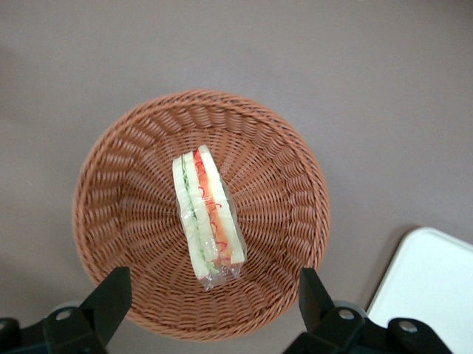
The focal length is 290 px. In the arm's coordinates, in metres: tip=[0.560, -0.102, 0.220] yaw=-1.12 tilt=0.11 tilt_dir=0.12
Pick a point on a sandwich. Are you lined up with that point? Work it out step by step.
Sandwich: pixel (208, 221)
Where the gripper would land: (221, 229)
Gap right in the picture ~ -0.013 m
Gap up in the picture ~ 0.006 m
Picture right, in the arm's axes = (cos(yaw), sin(yaw)) = (cos(-1.12), sin(-1.12)) = (0.436, -0.900)
Picture up, in the arm's axes = (-sin(yaw), cos(yaw)) = (0.900, 0.436)
Move = gap right * picture right + gap up * picture up = -0.013 * (0.436, -0.900) + 0.006 * (0.900, 0.436) = (0.000, 0.014) m
Goal = tip + move = (0.560, -0.102) + (0.000, 0.014) = (0.560, -0.088) m
Length of the move = sqrt(0.000**2 + 0.014**2) = 0.014 m
Lined up (within 0.02 m)? 0.014 < 0.02, so yes
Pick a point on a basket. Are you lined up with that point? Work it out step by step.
Basket: pixel (111, 185)
Where the gripper would land: (221, 229)
Gap right in the picture ~ -0.135 m
Gap up in the picture ~ 0.036 m
Picture right, in the arm's axes = (cos(yaw), sin(yaw)) = (cos(-1.12), sin(-1.12)) = (0.436, -0.900)
Picture up, in the arm's axes = (-sin(yaw), cos(yaw)) = (0.900, 0.436)
Move = gap right * picture right + gap up * picture up = -0.135 * (0.436, -0.900) + 0.036 * (0.900, 0.436) = (-0.026, 0.137) m
Goal = tip + move = (0.560, -0.102) + (-0.026, 0.137) = (0.534, 0.035) m
Length of the move = sqrt((-0.026)**2 + 0.137**2) = 0.139 m
Lined up (within 0.02 m)? 0.139 >= 0.02, so no
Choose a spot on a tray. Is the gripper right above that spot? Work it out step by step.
Tray: pixel (435, 287)
Where the gripper would land: (221, 229)
Gap right in the picture ~ 0.297 m
Gap up in the picture ~ -0.118 m
Picture right, in the arm's axes = (cos(yaw), sin(yaw)) = (cos(-1.12), sin(-1.12)) = (0.436, -0.900)
Picture up, in the arm's axes = (-sin(yaw), cos(yaw)) = (0.900, 0.436)
Move = gap right * picture right + gap up * picture up = 0.297 * (0.436, -0.900) + (-0.118) * (0.900, 0.436) = (0.023, -0.319) m
Goal = tip + move = (0.560, -0.102) + (0.023, -0.319) = (0.583, -0.421) m
Length of the move = sqrt(0.023**2 + (-0.319)**2) = 0.320 m
Lined up (within 0.02 m)? 0.320 >= 0.02, so no
